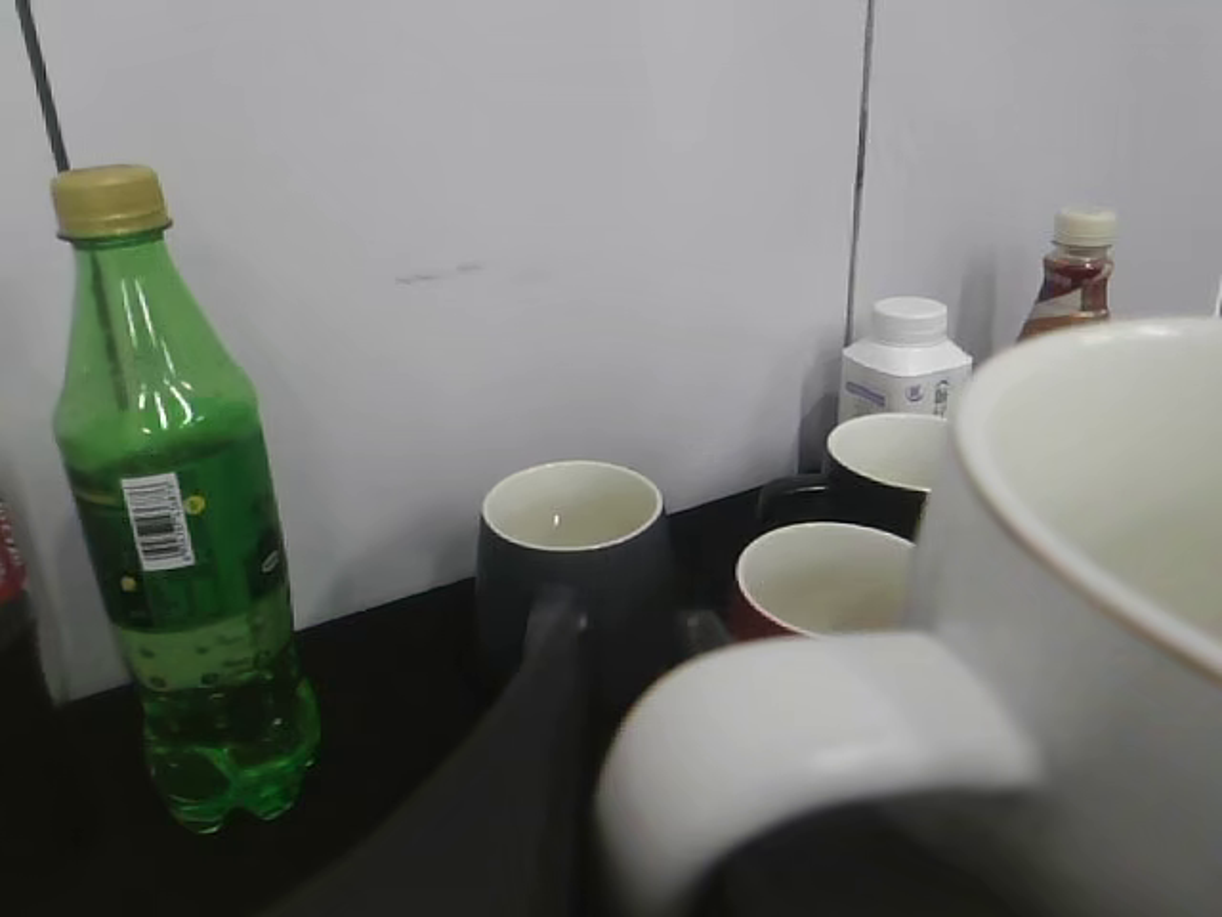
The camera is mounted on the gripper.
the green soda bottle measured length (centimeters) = 22.6
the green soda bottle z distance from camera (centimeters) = 29.8
